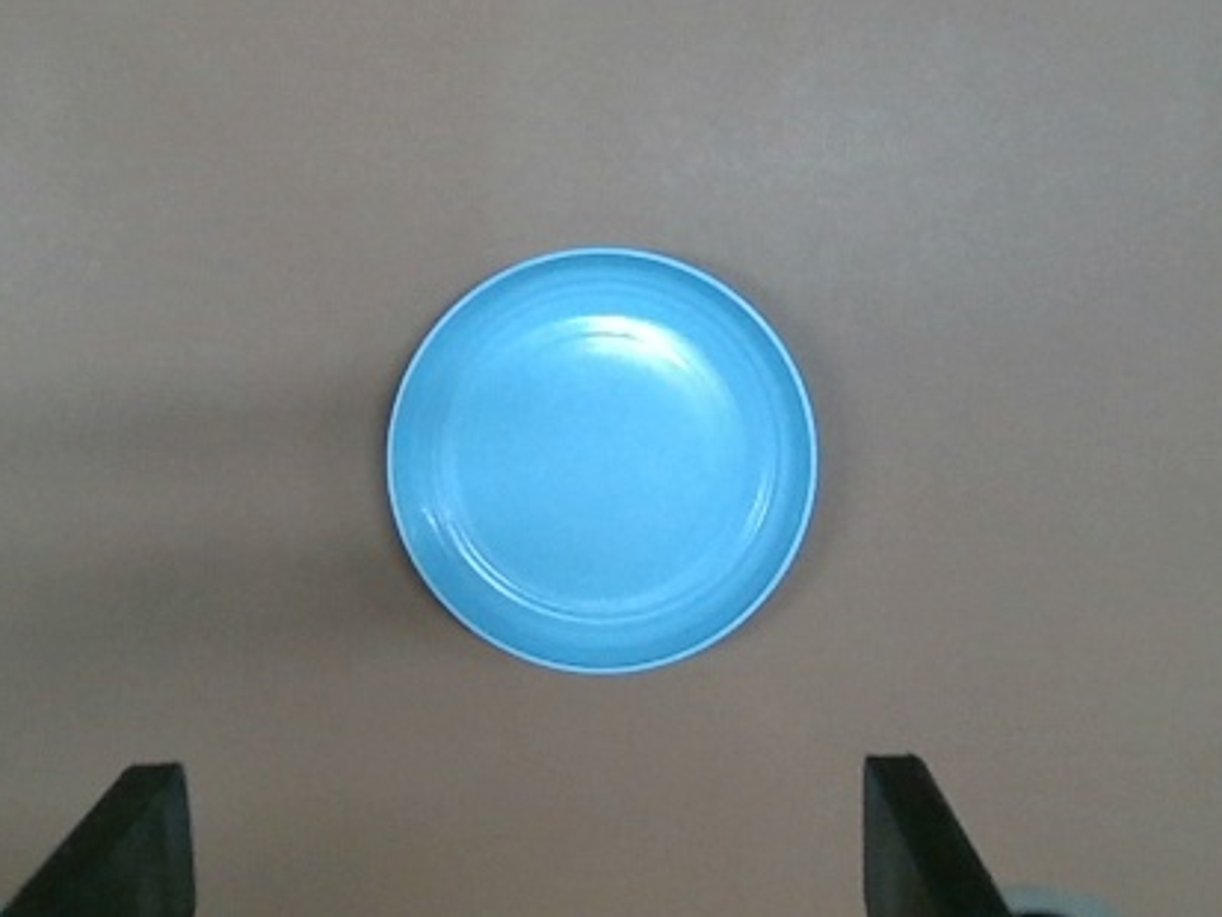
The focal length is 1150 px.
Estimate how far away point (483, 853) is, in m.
0.565
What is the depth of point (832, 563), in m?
0.551
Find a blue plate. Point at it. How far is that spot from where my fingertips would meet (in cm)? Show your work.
Where the fingertips would meet: pixel (531, 773), depth ≈ 16.4 cm
Blue plate: pixel (602, 459), depth ≈ 54.2 cm
Ahead = object depth − fingertip depth = 54.2 − 16.4 = 37.8 cm
Right of the fingertips ≈ 0.8 cm
Down from the fingertips ≈ -1.1 cm
Straight-line distance = √(ahead² + right² + down²) = √(37.8² + 0.8² + (-1.1)²) = 37.8 cm
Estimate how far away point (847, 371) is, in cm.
54.5
